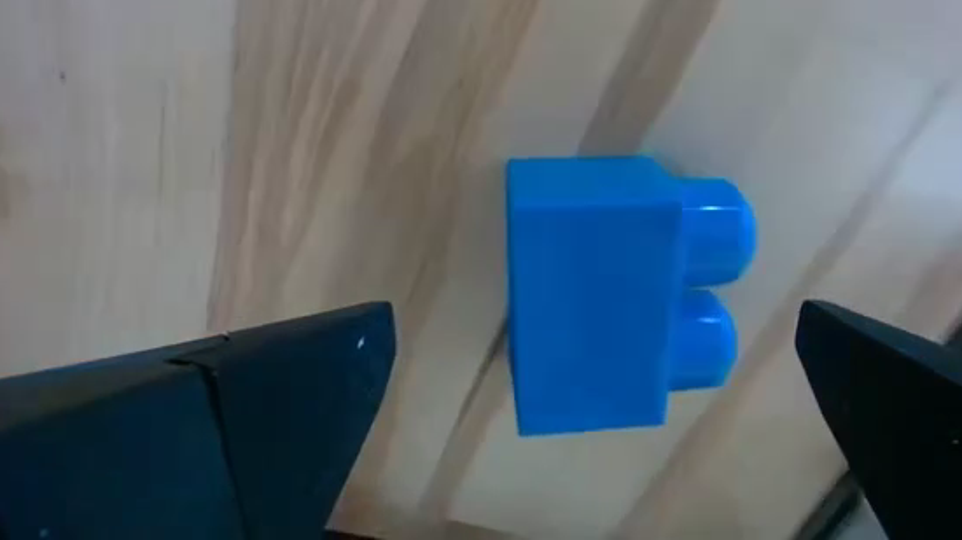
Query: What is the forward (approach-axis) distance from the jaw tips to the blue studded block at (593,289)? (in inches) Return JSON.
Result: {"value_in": 0.7}
